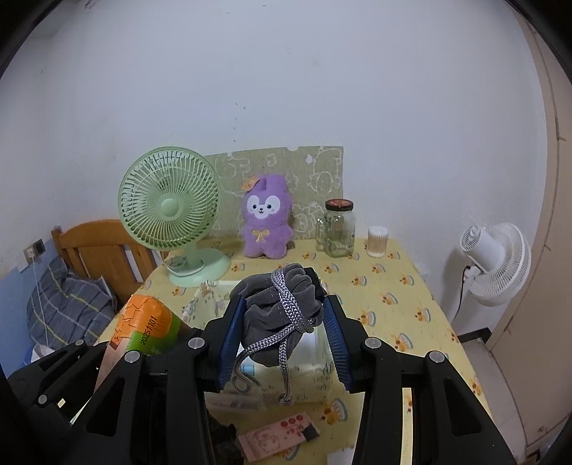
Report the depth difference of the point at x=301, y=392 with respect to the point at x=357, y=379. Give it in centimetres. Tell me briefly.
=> Roughly 15.2 cm farther from the camera.
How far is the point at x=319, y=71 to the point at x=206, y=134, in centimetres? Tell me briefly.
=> Estimated: 37.0 cm.
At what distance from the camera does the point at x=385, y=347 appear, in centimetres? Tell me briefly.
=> Depth: 7.2 cm.
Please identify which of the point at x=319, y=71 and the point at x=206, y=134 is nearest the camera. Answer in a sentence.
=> The point at x=319, y=71 is the nearer one.
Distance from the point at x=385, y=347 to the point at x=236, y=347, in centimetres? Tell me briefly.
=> roughly 6.4 cm
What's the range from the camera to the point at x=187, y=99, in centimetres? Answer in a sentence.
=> That's 50.5 cm.
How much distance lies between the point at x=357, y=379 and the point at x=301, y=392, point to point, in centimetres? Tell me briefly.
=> 19.6 cm or so.
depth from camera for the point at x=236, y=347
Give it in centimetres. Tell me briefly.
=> 9.1 cm, roughly.
